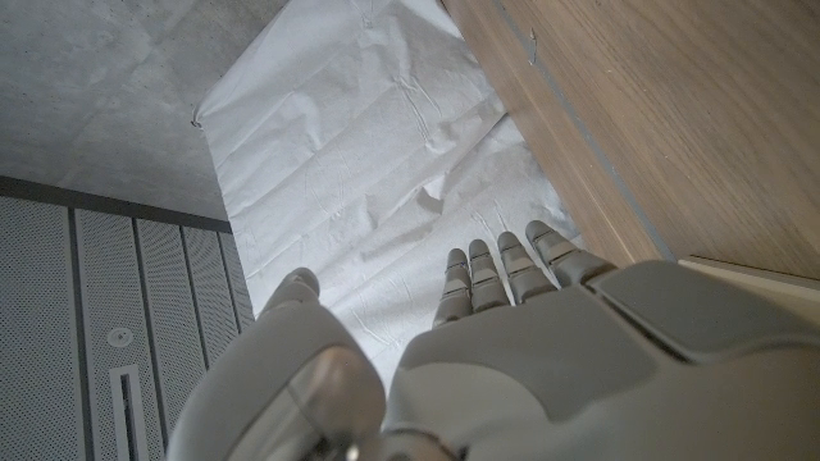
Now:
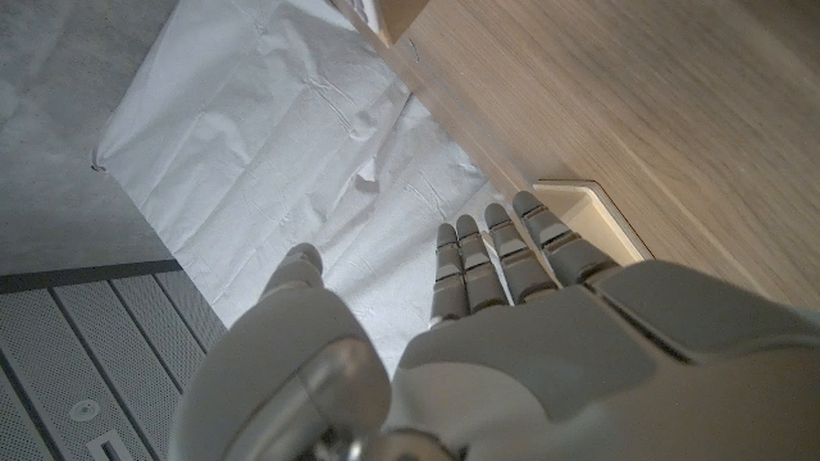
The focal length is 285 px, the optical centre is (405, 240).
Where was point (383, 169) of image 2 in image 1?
[452, 189]
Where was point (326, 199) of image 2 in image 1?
[383, 205]
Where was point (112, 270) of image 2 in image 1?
[185, 218]
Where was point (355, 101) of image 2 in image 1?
[441, 110]
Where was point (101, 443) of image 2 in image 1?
[122, 374]
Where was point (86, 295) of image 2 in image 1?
[158, 232]
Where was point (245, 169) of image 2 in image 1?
[314, 154]
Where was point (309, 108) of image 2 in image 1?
[391, 107]
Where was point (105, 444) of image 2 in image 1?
[124, 376]
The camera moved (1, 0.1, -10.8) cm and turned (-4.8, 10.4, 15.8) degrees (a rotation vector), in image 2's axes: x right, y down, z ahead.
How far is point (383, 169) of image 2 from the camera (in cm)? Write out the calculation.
In image 1: (452, 189)
Lens distortion: small
Without the rotation = (452, 189) rotated by (4.8, -10.4, -15.8) degrees = (382, 161)
Parallax in y = 161 − 169 = -8 px, too small to triangulate
Depth ≈ 77.9 cm
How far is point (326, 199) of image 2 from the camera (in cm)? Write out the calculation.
In image 1: (383, 205)
Lens distortion: small
Without the rotation = (383, 205) rotated by (4.8, -10.4, -15.8) degrees = (317, 194)
Parallax in x = 317 − 326 = -9 px, too small to triangulate
Depth ≈ 81.2 cm
